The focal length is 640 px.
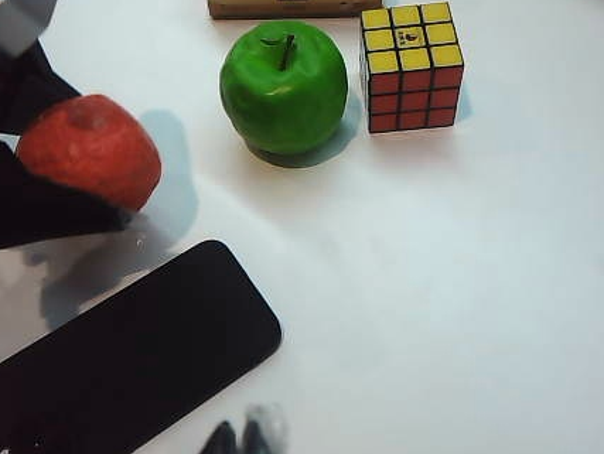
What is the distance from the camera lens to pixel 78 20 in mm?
507

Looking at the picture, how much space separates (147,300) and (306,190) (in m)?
0.12

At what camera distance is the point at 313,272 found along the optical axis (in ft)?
1.25

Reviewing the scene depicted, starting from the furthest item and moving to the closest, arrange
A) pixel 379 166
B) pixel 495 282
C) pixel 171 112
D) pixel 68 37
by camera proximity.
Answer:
pixel 68 37 → pixel 171 112 → pixel 379 166 → pixel 495 282

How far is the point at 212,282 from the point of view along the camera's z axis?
376 mm

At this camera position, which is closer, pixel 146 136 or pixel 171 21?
pixel 146 136

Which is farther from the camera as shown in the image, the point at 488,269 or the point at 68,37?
the point at 68,37

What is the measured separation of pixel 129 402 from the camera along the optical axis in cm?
34.5

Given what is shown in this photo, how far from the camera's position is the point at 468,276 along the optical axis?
37.3cm

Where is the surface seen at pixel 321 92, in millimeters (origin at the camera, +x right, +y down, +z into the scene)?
(12, -79, 374)

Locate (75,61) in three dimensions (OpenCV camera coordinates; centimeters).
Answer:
(-17.3, -12.6, 48.5)

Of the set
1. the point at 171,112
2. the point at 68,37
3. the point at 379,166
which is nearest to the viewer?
the point at 379,166

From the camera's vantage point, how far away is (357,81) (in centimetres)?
45.4

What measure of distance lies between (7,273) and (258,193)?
160 mm

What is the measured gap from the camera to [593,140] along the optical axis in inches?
16.22

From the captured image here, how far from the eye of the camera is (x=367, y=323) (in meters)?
0.36

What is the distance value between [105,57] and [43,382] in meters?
0.25

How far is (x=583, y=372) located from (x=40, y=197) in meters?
0.29

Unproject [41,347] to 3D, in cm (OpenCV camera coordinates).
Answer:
(-14.5, 6.6, 36.4)

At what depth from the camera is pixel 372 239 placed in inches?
15.35

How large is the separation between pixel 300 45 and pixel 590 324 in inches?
8.90

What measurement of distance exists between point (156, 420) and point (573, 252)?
250mm
